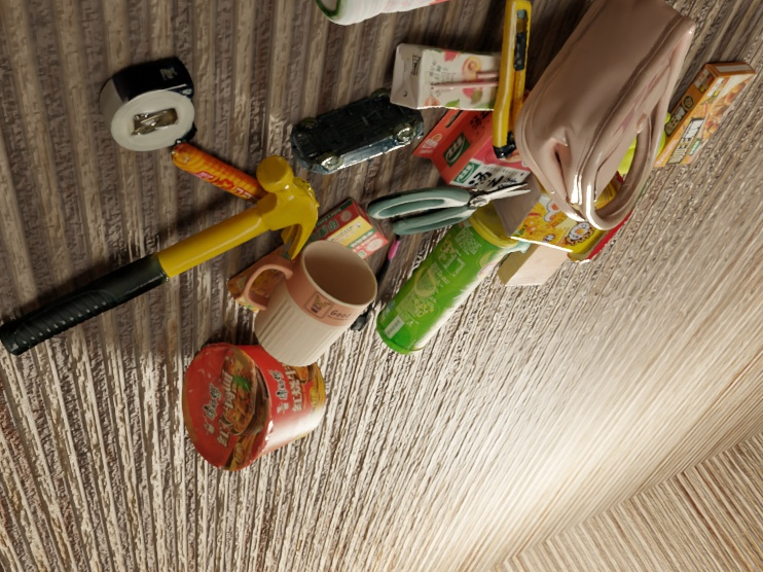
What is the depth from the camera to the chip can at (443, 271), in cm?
111.0
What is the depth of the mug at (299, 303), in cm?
92.9
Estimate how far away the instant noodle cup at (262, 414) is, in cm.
105.5
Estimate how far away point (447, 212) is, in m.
0.976
